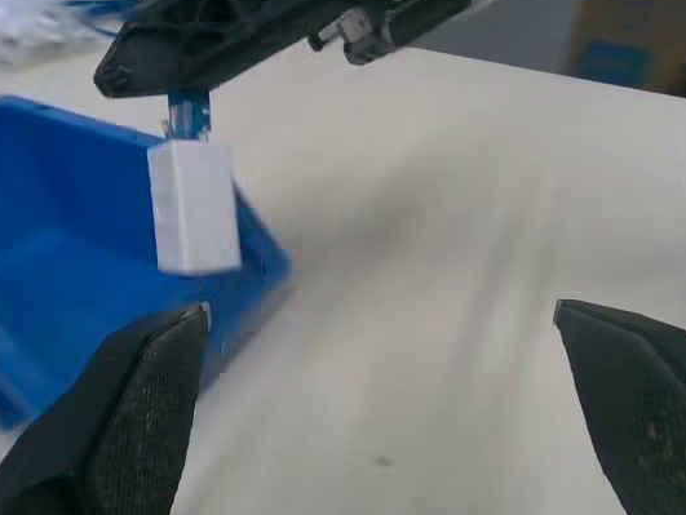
Prompt: Please tell me the depth of pixel 116,473 as seen from the camera. Reply in plain English.
Response: Estimated at 2.4 in.

Prompt: What's the straight distance from the tiny white plastic coupler located at 193,209 over to pixel 273,5? Reply in plain English.
Response: 2.2 in or so.

Prompt: I'd like to know which is nearer the camera: pixel 594,337 or the tiny white plastic coupler located at 193,209. Reply in plain English.
Response: Going with pixel 594,337.

Prompt: Along the viewing direction, how far away is pixel 390,378? Reply in plain English.
Response: I'd estimate 9.1 in.

Prompt: Depth check: which is nearer the camera, pixel 663,360 or pixel 230,14? Reply in plain English.
Response: Pixel 663,360 is closer to the camera.

